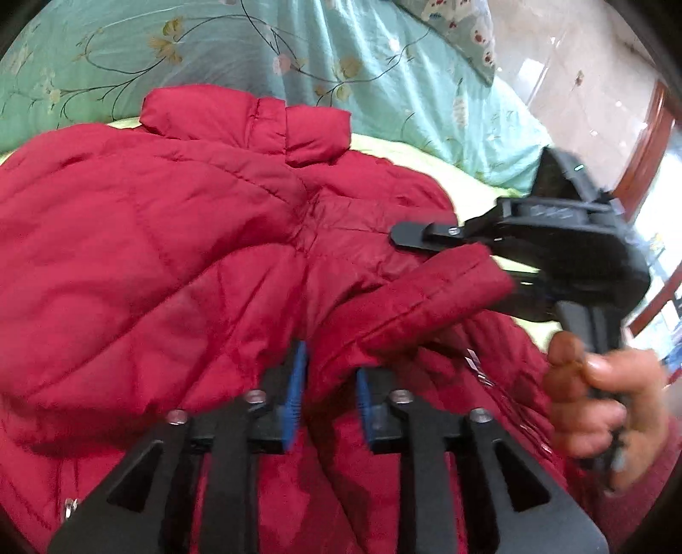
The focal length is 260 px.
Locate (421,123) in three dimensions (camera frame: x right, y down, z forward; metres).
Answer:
(0.181, -0.303, 0.427)

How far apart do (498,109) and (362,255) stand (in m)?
0.709

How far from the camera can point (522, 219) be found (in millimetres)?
92

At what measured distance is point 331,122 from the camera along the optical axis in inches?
11.43

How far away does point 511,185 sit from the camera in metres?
0.659

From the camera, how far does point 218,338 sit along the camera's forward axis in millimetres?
114

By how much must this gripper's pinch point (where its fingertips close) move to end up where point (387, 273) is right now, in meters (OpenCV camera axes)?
(0.033, -0.038, 0.013)

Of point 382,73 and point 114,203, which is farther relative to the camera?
point 382,73

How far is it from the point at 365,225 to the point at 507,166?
74.5 cm

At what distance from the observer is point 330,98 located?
0.335 metres

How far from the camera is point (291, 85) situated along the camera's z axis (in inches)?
11.78

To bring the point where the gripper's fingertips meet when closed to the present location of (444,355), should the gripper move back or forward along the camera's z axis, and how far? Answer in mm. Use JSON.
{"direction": "forward", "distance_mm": 63}

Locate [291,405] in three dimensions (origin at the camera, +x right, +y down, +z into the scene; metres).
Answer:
(-0.012, 0.040, 0.078)

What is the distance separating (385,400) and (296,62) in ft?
1.294

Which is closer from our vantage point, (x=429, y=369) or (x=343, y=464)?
(x=343, y=464)

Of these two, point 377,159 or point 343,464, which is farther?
point 377,159

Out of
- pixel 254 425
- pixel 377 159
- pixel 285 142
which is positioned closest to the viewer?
pixel 254 425

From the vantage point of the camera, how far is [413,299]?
0.095 meters

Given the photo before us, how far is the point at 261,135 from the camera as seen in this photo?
0.244m

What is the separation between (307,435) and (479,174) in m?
0.744

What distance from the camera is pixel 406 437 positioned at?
63 millimetres

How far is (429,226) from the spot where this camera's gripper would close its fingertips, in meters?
0.089

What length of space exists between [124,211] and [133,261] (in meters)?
0.033

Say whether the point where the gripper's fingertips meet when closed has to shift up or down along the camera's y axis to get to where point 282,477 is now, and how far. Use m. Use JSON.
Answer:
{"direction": "down", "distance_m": 0.064}

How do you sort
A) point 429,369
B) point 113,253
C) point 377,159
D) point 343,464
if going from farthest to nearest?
point 377,159 → point 429,369 → point 343,464 → point 113,253

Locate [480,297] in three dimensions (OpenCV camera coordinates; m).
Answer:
(0.055, 0.006, 0.085)

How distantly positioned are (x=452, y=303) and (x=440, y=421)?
0.042 metres
